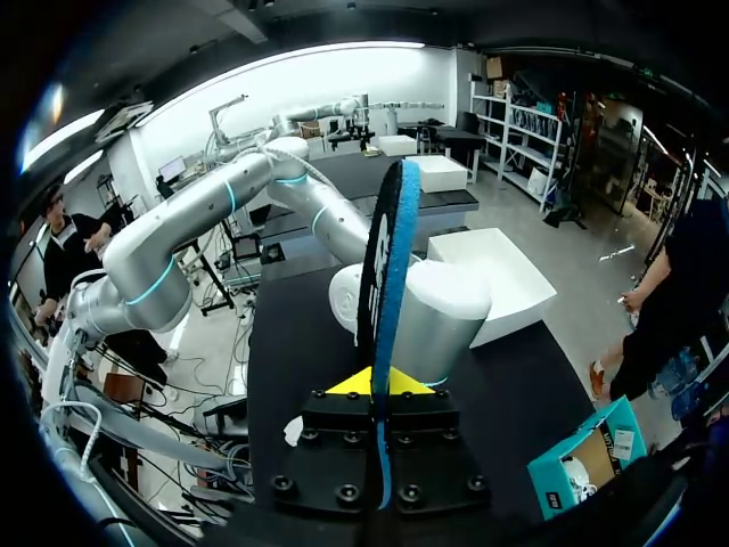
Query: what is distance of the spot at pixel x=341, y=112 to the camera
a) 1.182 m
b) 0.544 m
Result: a) 1.182 m
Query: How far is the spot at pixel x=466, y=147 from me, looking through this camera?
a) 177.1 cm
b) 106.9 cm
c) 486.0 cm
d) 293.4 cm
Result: d) 293.4 cm
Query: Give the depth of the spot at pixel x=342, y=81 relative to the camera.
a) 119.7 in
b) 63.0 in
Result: a) 119.7 in
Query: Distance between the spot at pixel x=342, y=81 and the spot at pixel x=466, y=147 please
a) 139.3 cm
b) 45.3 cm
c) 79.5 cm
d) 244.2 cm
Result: d) 244.2 cm
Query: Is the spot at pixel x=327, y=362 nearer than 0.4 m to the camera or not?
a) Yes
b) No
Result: b) No
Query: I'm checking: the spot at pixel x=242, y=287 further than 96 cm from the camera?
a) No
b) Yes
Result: b) Yes
